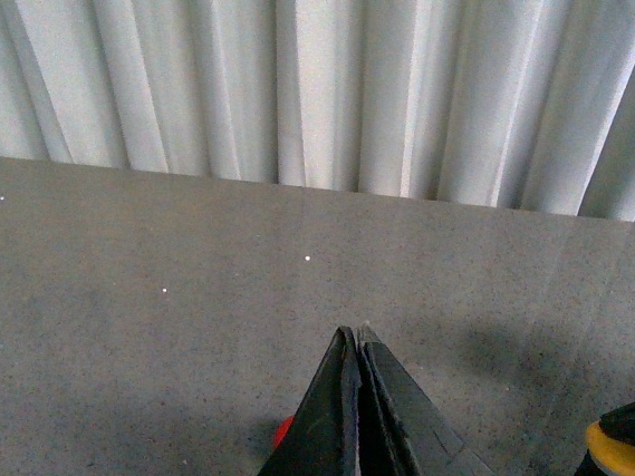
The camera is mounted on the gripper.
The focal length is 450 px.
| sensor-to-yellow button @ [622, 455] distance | 25.9 cm |
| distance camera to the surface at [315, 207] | 70.0 cm |
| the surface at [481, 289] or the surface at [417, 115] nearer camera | The surface at [481, 289] |
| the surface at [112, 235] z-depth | 61.3 cm |
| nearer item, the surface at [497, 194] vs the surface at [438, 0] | The surface at [438, 0] |
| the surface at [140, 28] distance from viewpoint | 64.6 cm |
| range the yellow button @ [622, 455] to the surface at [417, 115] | 51.6 cm |
